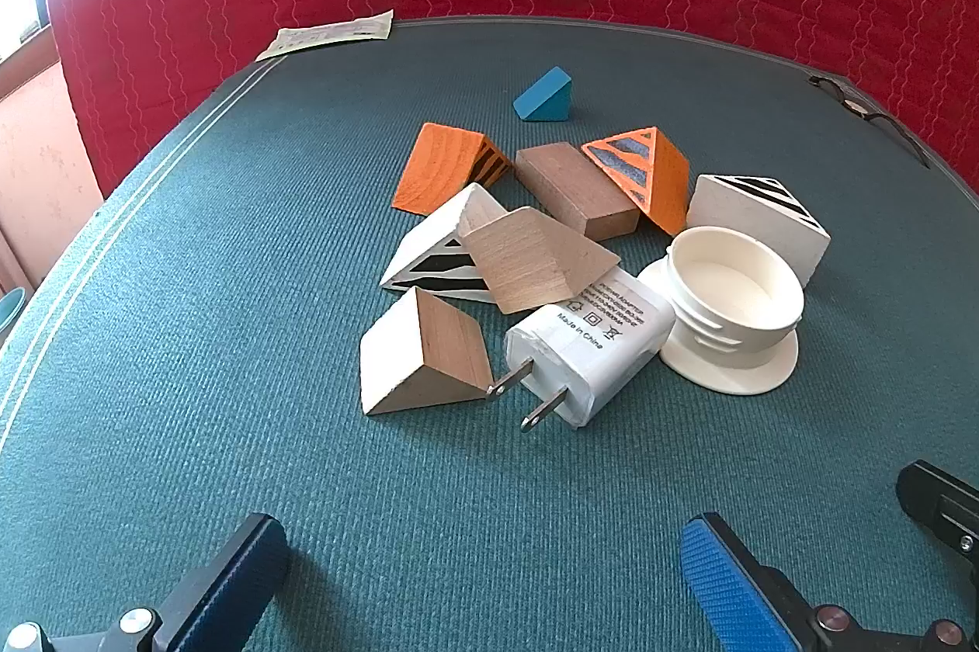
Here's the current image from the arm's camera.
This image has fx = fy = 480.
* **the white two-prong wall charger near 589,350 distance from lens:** 12.0 cm
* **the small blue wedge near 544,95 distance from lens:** 23.9 cm
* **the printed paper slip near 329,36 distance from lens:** 39.2 cm
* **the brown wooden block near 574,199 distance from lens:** 17.5 cm
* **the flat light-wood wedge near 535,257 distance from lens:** 12.8 cm
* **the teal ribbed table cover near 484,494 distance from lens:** 12.0 cm
